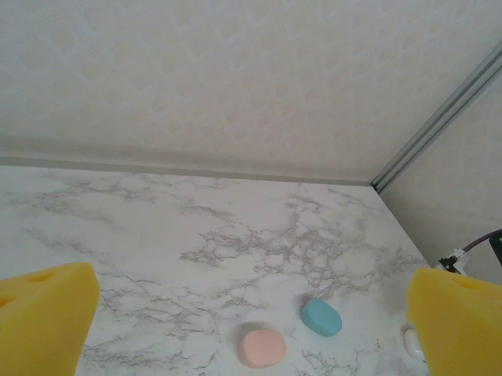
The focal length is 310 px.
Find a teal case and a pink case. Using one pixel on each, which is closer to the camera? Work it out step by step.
Teal case: at (321, 317), depth ~ 43.8 cm
Pink case: at (262, 348), depth ~ 37.3 cm
Comparison: 37.3 < 43.8
Answer: pink case
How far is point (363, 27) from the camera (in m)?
0.47
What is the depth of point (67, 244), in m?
0.39
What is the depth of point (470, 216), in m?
0.67
